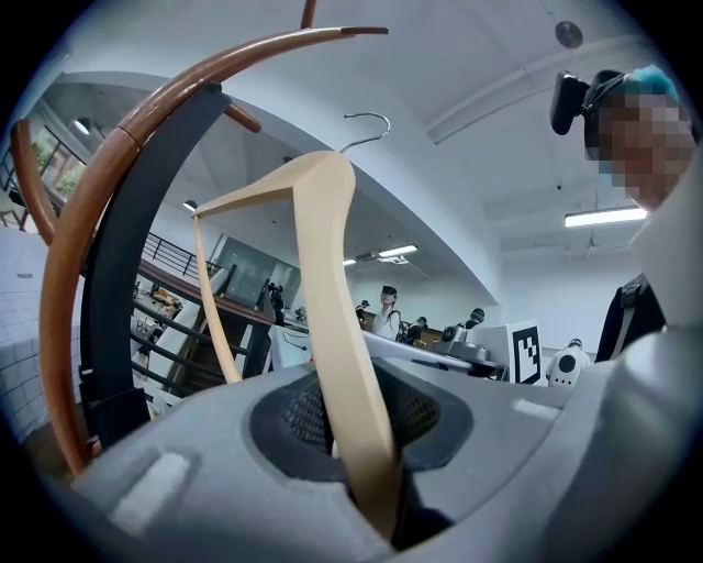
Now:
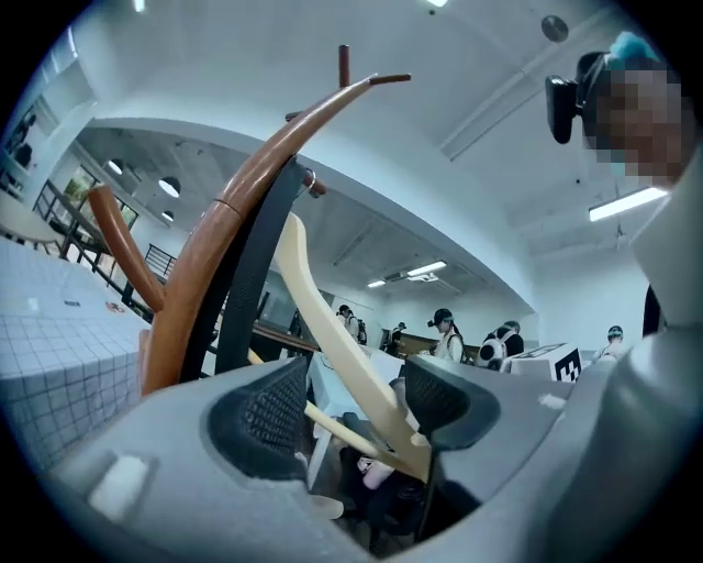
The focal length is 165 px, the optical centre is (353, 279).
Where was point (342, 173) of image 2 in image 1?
[317, 139]
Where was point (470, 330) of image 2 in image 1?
[435, 315]
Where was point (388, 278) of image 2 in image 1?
[359, 258]
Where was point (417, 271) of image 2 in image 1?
[389, 252]
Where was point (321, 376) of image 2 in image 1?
[279, 350]
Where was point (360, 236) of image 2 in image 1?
hidden
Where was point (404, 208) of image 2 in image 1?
[380, 184]
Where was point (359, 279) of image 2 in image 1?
hidden
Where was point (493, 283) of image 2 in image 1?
[461, 271]
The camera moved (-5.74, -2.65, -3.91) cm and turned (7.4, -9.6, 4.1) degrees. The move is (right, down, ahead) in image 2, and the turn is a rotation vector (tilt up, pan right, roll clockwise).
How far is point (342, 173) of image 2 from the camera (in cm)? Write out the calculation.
Match in image 1: (317, 139)
Lens distortion: too large to triangulate
Depth ≈ 111.3 cm
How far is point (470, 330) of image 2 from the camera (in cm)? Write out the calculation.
Match in image 1: (435, 315)
Lens distortion: too large to triangulate
Depth ≈ 323.3 cm
